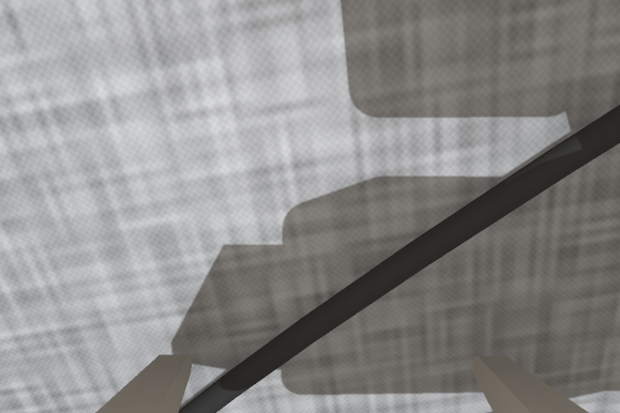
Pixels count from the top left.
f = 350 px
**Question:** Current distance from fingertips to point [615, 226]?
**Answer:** 7.4 centimeters

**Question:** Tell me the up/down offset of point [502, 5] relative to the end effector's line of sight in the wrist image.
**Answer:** 7.8 centimeters up

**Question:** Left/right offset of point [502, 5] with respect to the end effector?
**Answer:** 3.0 centimeters to the right

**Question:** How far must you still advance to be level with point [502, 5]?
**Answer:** 0.6 centimeters

